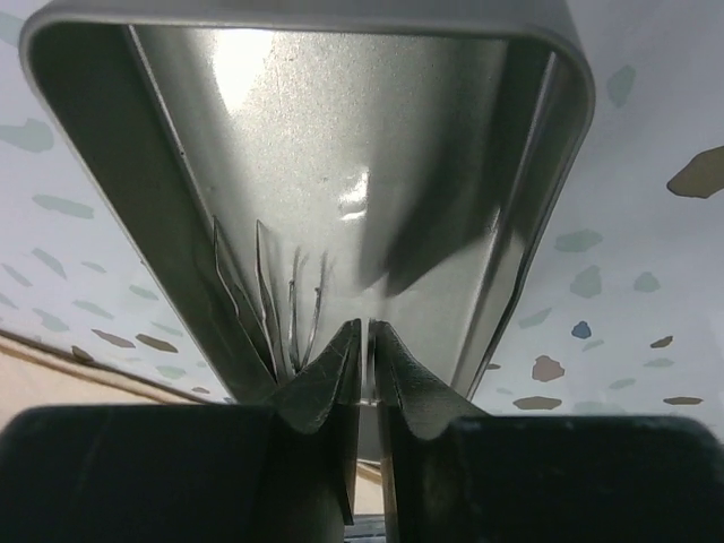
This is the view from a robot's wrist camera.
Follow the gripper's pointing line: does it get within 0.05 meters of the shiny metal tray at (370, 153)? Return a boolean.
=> False
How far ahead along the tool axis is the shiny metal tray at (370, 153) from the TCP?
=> Approximately 10 millimeters
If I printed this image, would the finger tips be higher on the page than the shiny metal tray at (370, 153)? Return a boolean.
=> False
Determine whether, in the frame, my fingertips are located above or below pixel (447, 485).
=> Above
